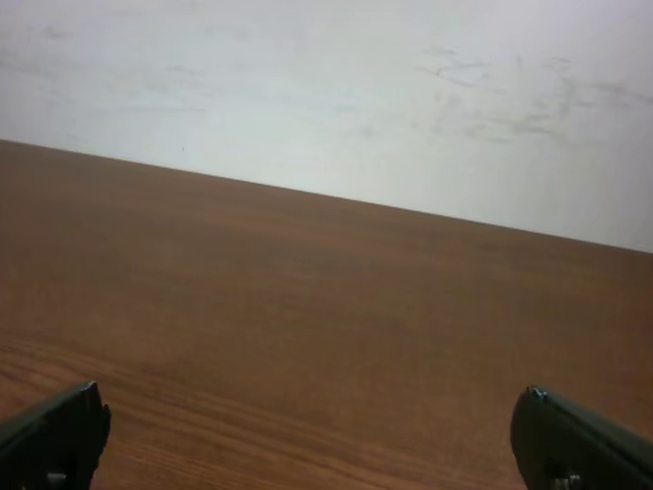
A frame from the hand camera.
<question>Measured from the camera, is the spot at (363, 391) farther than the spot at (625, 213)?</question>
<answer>No</answer>
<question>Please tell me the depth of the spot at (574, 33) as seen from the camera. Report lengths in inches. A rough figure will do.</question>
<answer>20 inches, roughly.</answer>
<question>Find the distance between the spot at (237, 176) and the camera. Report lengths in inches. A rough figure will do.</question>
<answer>The camera is 26 inches from the spot at (237, 176).</answer>
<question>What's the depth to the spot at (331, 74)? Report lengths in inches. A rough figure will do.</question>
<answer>22 inches from the camera.</answer>
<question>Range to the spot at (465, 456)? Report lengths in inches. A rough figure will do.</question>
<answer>11 inches, roughly.</answer>
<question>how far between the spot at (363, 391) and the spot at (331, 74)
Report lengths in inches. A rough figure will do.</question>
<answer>Around 16 inches, point to point.</answer>
